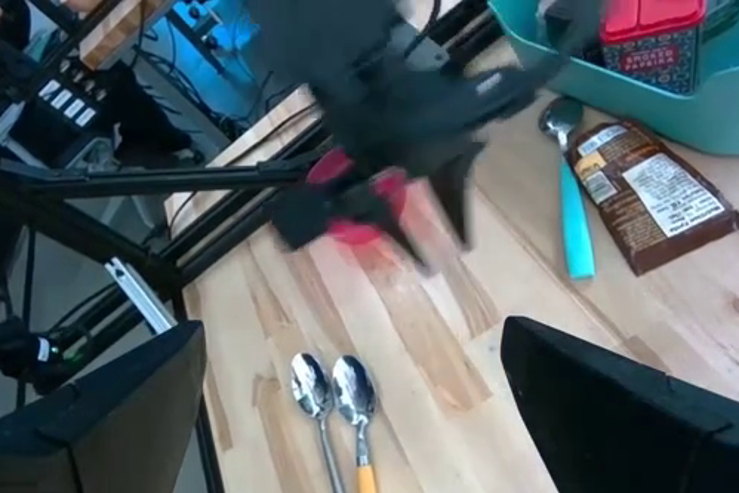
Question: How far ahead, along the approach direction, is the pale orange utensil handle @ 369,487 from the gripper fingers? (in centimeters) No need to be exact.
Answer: 21

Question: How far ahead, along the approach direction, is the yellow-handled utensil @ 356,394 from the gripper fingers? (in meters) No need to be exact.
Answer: 0.26

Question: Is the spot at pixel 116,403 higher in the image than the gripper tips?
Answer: nope

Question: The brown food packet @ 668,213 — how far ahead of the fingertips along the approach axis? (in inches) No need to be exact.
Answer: 10

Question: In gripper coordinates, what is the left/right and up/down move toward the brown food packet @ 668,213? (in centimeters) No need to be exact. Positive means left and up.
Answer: (-26, -4)

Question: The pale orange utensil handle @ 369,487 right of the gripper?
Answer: yep

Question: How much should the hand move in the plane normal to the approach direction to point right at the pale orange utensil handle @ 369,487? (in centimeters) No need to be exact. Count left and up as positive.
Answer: (-3, -26)

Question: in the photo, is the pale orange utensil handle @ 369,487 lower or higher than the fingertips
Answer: lower

